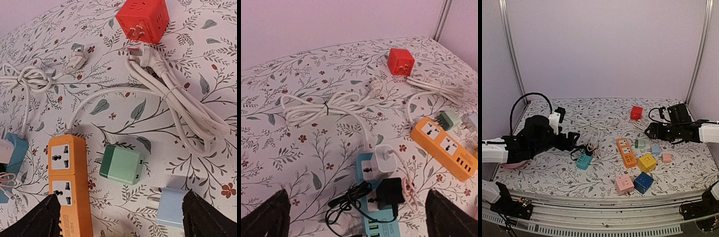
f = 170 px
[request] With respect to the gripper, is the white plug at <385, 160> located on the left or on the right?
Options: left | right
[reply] right
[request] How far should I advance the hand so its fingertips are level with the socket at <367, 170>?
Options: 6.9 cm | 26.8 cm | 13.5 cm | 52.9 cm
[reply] 13.5 cm
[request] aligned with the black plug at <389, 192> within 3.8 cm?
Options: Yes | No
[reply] No
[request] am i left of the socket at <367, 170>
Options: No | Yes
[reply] Yes
